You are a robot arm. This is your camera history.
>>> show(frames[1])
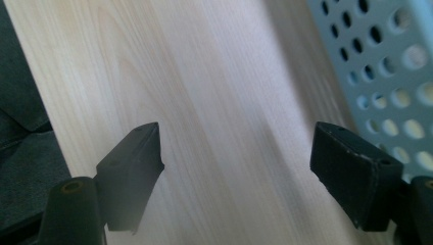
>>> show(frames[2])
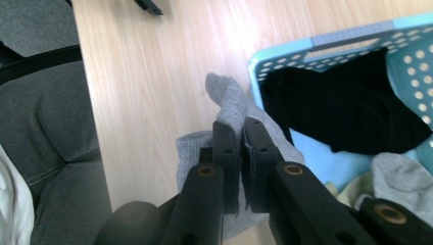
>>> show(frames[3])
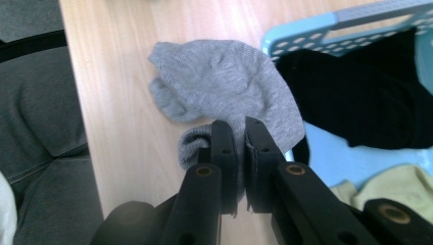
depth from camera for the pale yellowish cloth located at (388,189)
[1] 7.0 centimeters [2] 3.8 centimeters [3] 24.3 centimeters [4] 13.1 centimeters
3

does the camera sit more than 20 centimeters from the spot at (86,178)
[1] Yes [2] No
1

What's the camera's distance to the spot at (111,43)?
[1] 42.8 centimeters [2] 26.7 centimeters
2

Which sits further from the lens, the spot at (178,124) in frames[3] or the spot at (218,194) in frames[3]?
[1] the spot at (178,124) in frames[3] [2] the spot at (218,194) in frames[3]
1

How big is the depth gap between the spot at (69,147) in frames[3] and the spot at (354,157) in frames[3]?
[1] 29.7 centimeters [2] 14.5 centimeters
2

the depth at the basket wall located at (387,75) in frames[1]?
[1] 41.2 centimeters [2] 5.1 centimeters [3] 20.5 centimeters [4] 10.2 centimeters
4

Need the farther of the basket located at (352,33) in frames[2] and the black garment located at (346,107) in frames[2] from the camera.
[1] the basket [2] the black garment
2

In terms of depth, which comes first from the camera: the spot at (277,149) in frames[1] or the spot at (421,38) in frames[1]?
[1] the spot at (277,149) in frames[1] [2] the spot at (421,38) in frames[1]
2

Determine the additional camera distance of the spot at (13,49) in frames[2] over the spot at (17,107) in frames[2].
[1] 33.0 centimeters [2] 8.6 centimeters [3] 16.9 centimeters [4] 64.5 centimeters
4

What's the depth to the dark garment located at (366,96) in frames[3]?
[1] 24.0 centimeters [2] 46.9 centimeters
1

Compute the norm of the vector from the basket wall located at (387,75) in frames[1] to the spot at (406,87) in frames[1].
1.0 centimeters.

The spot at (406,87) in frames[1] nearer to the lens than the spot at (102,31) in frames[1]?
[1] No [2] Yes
2

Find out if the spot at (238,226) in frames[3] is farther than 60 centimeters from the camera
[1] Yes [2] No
2

